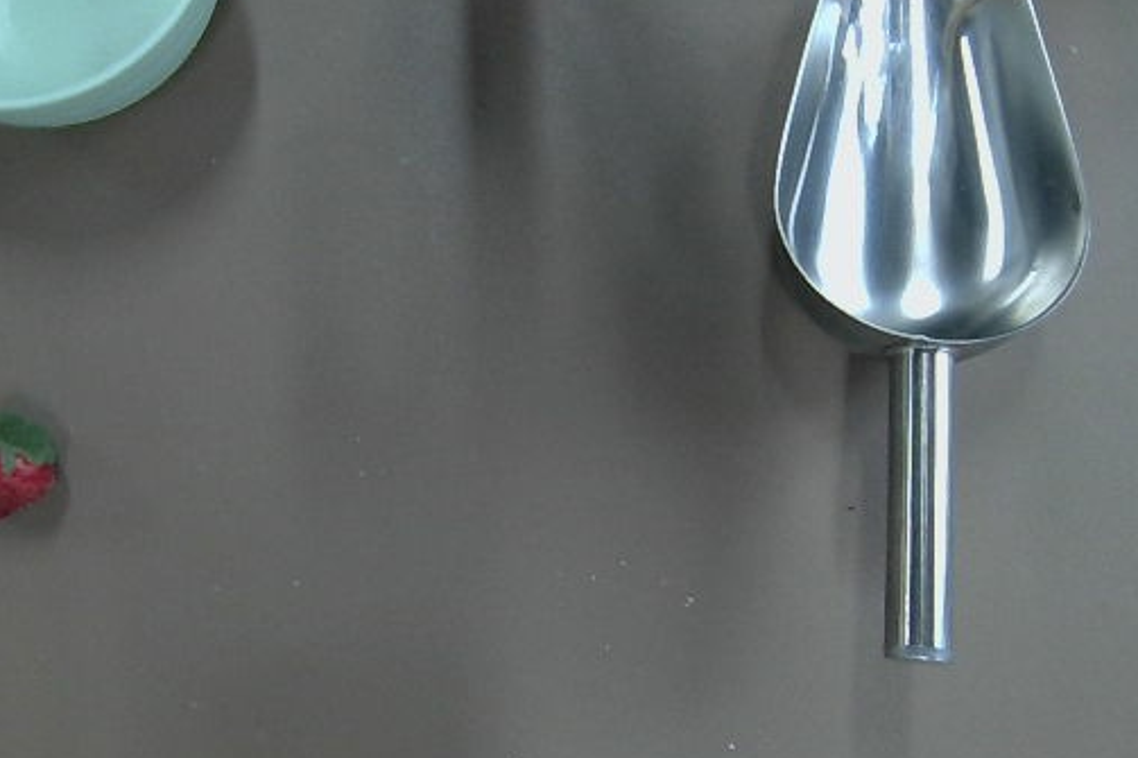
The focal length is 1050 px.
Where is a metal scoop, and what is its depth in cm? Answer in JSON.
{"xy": [928, 184], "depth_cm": 34.8}
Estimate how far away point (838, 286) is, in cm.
33.7
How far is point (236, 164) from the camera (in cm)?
37.7
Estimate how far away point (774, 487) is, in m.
0.36
